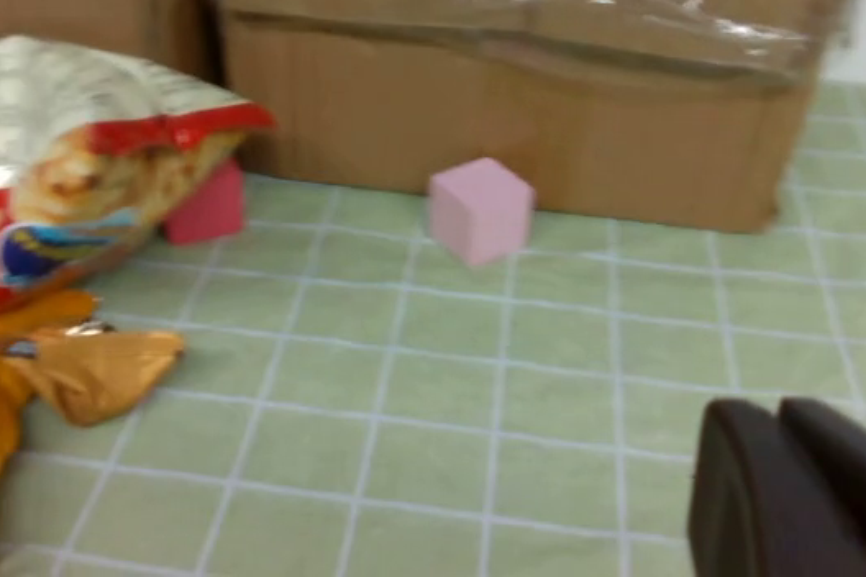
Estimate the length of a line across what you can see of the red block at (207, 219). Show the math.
Physical size: about 4.2 cm
Endpoints: (181, 244), (242, 187)
Size in the image = sqrt((242 - 181)^2 + (244 - 187)^2) = 83 px
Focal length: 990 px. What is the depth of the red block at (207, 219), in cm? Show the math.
Depth = focal length * physical size / size in the image = 990 * 4.2 / 83 = 50.1 cm
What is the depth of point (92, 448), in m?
0.39
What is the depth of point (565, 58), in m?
0.46
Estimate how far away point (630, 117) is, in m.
0.48
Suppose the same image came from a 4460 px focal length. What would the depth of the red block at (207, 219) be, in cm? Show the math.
Depth = focal length * physical size / size in the image = 4460 * 4.2 / 83 = 225.7 cm
